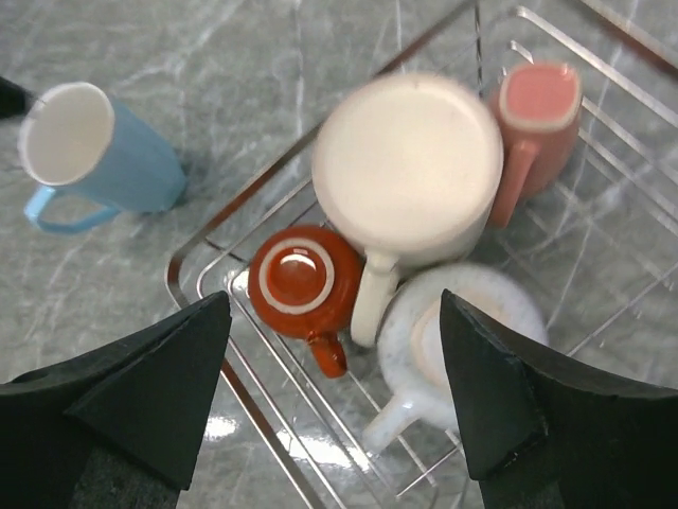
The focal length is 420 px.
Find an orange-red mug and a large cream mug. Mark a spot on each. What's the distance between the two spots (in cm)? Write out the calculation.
Orange-red mug: at (304, 270), depth ≈ 27.4 cm
Large cream mug: at (408, 153), depth ≈ 21.9 cm
Gap across the image ≈ 8.8 cm
Depth gap = 27.4 - 21.9 = 5.5 cm
Distance = sqrt(gap across the image^2 + depth gap^2) = sqrt(8.8^2 + 5.5^2) = 10.4 cm
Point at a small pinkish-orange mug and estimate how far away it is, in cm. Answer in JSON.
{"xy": [535, 106], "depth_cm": 23.1}
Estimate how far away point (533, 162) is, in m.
0.25
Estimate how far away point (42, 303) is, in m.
0.42
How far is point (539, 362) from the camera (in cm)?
8.5
